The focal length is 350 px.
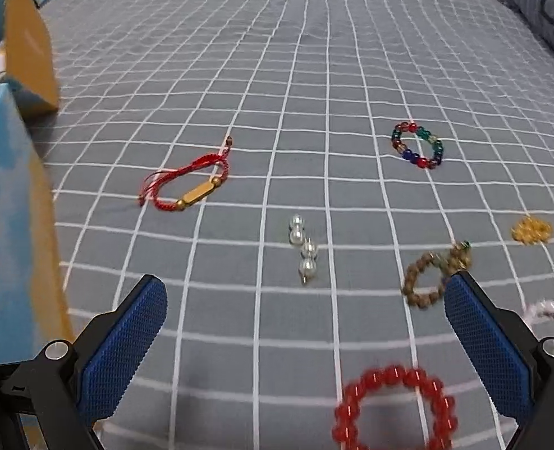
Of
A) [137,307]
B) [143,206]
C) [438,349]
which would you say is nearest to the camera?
[137,307]

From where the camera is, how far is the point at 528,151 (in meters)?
0.331

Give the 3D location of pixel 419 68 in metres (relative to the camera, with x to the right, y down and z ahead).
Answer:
(0.226, -0.246, 0.476)

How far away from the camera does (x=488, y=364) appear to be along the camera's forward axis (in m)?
0.075

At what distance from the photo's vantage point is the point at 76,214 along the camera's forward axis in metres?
0.265

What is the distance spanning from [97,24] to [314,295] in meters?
0.754

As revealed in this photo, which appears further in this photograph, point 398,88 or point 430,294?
point 398,88

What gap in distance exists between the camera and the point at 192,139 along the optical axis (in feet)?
1.086

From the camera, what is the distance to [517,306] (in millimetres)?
210

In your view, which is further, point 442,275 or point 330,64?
point 330,64

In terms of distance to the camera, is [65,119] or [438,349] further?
[65,119]

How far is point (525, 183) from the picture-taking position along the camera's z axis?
11.60 inches

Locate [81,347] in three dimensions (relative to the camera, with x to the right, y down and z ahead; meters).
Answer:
(-0.050, 0.032, 0.074)

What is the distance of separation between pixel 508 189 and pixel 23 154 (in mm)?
435

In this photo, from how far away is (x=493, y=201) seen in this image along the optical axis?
277 mm

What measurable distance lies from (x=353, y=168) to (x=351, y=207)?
4.9 cm

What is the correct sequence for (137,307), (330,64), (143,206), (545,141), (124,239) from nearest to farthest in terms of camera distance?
(137,307) < (124,239) < (143,206) < (545,141) < (330,64)

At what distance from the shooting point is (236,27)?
56.2cm

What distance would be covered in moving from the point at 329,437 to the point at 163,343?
0.382ft

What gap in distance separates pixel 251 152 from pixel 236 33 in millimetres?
351

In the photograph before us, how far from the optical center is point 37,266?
0.187m

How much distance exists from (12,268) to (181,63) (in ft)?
1.343

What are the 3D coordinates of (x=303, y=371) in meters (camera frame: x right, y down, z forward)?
(0.014, 0.090, 0.197)
